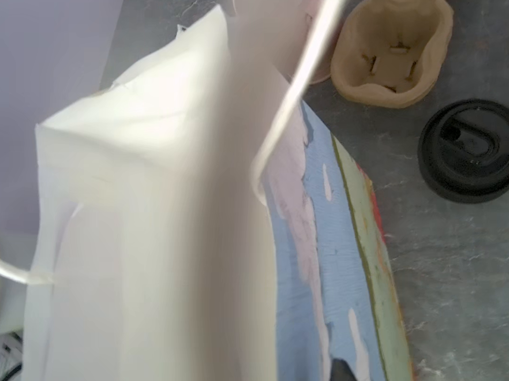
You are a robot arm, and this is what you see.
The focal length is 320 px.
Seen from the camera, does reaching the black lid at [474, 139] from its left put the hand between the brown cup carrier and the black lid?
yes

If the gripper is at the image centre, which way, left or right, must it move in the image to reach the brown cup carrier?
right

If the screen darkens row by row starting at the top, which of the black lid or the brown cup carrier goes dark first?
the brown cup carrier

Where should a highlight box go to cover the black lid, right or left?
right

